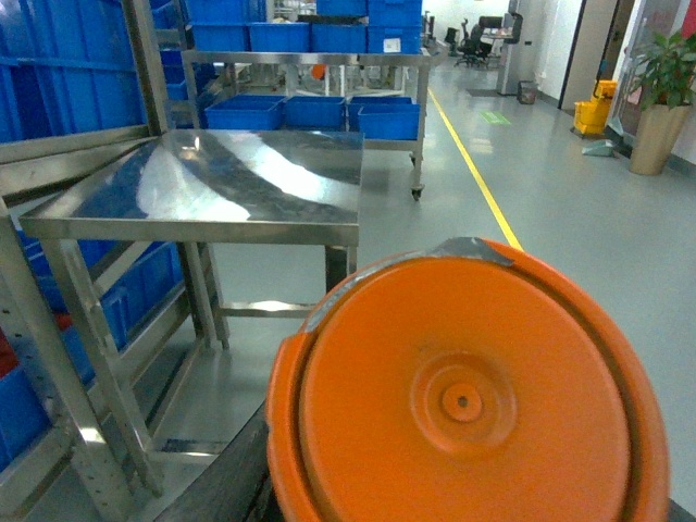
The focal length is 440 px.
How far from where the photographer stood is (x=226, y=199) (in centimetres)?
78.6

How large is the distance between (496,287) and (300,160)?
967 mm

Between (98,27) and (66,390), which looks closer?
(66,390)

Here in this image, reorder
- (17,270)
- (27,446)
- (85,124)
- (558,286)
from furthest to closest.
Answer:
(85,124) > (27,446) > (17,270) > (558,286)

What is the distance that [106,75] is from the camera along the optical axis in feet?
3.409

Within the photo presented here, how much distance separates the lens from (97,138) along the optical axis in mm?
965

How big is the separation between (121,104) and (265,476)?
4.197 feet

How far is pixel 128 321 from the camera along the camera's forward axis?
1218mm

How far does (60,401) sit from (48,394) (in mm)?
25

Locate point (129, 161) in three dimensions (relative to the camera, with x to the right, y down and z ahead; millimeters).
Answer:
(-497, -239, 956)

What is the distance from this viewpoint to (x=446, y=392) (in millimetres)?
72

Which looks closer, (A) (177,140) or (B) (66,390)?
(B) (66,390)

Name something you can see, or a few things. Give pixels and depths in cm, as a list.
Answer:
- round orange cap (468, 404): 7.1 cm

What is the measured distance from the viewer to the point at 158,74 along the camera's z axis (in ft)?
3.621

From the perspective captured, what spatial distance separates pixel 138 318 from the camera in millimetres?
1293

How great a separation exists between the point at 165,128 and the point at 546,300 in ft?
4.269

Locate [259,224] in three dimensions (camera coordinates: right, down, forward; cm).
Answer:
(-15.5, -7.3, 70.1)

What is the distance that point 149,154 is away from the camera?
39.66 inches
